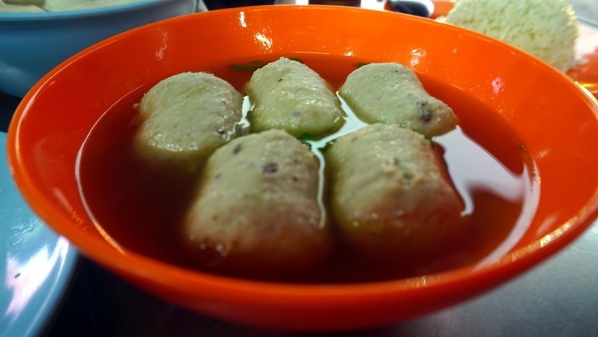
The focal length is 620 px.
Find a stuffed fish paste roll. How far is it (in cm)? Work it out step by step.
Location: (260, 207)
Edges: (247, 272), (272, 130)
Span in pixels = √((272 − 247)² + (272 − 130)²) = 144 px
Actual span ≈ 3.8 cm
Depth = focal length × actual span ÷ span in pixels = 620 × 3.8 ÷ 144 = 16.4 cm
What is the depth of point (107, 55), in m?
0.226
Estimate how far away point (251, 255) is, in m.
0.157
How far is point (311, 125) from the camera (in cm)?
21.0
